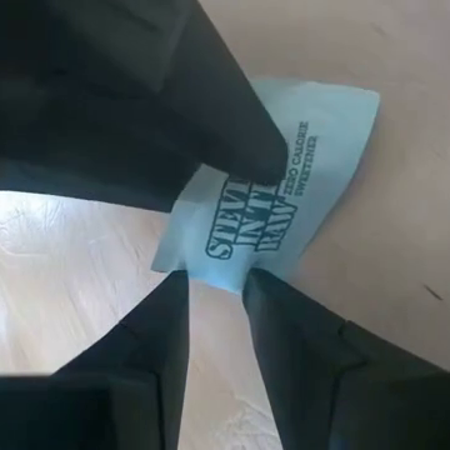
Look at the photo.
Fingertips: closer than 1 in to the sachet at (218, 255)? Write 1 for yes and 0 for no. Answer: 1
